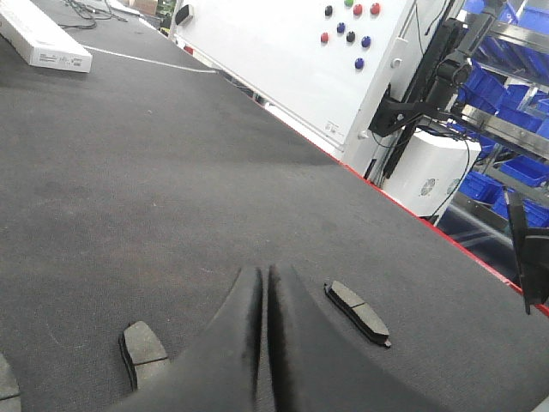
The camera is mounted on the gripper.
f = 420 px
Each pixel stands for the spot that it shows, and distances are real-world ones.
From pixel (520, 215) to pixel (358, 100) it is 81.7 cm.
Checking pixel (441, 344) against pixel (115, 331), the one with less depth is pixel (115, 331).
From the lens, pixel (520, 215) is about 39.8 cm away.
